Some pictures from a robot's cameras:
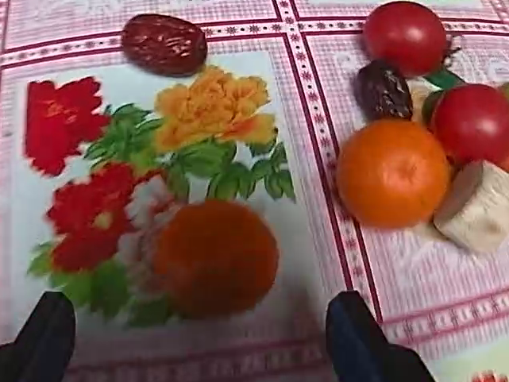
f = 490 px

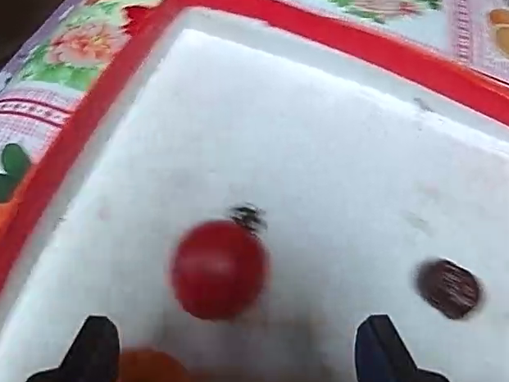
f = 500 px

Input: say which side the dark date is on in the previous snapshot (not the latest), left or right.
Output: Left.
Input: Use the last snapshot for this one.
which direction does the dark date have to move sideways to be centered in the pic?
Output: Left.
